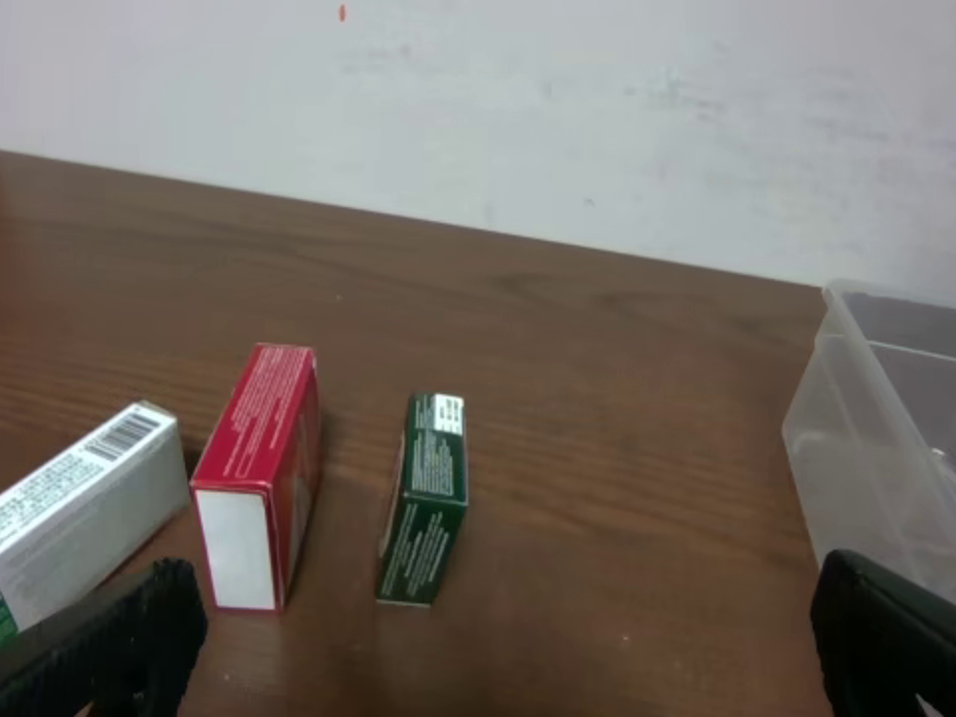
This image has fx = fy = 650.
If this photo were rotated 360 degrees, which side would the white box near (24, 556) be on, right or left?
left
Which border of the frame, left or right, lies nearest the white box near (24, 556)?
left
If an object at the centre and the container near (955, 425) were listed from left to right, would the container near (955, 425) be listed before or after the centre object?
after
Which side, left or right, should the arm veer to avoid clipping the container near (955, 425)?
left
